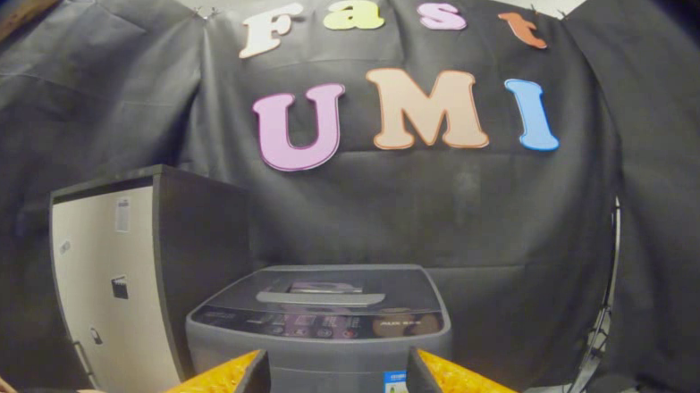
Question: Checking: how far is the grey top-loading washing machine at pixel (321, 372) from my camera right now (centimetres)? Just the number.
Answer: 32.0

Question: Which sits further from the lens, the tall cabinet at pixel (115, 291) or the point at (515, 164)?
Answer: point at (515, 164)

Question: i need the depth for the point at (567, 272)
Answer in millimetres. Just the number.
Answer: 772

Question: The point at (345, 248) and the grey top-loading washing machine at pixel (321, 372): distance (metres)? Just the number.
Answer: 0.546

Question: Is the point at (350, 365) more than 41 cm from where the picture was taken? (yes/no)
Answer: No

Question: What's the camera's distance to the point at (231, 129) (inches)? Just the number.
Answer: 37.8

